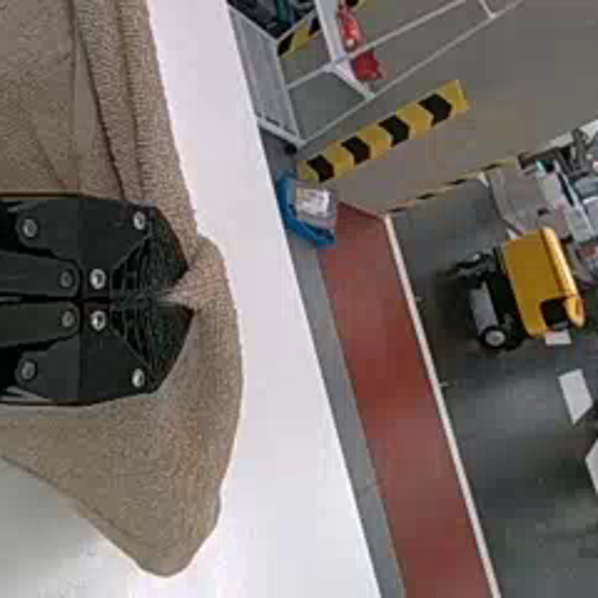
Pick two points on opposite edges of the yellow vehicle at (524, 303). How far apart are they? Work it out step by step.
Real span ≈ 71.9 cm
Opposite edges: (503, 245), (536, 337)
Apparent span = √((536 - 503)² + (337 - 245)²) = 98 px
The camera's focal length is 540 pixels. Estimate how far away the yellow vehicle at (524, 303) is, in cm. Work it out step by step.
Distance from the camera = focal length · real span / apparent span = 540 · 71.9 / 98 = 396.2 cm
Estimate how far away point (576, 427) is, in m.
6.226
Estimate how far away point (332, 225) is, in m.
2.255
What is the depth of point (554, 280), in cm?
381.0
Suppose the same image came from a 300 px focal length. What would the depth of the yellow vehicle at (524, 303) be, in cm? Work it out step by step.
Distance from the camera = focal length · real span / apparent span = 300 · 71.9 / 98 = 220.1 cm
